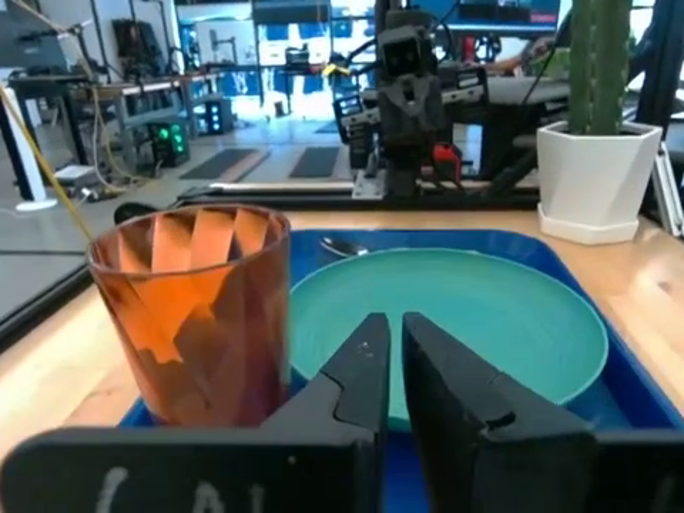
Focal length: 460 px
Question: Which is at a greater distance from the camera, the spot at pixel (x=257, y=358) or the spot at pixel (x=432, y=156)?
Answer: The spot at pixel (x=432, y=156)

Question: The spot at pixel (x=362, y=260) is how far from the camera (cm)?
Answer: About 46.5 centimetres

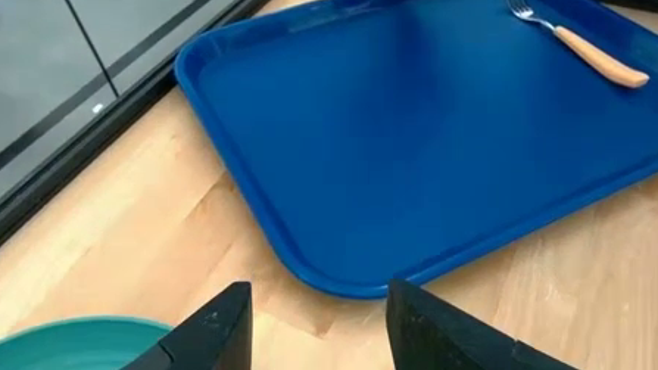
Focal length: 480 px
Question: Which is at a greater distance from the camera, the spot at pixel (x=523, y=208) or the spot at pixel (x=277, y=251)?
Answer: The spot at pixel (x=523, y=208)

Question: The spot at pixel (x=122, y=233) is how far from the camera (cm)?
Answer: About 35.1 centimetres

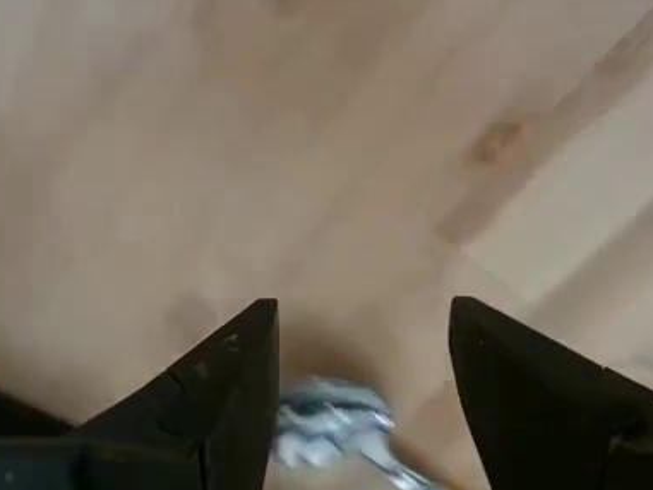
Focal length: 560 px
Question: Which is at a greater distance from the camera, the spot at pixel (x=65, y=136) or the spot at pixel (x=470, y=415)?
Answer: The spot at pixel (x=65, y=136)

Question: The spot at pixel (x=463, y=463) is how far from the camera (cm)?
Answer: About 21.0 centimetres

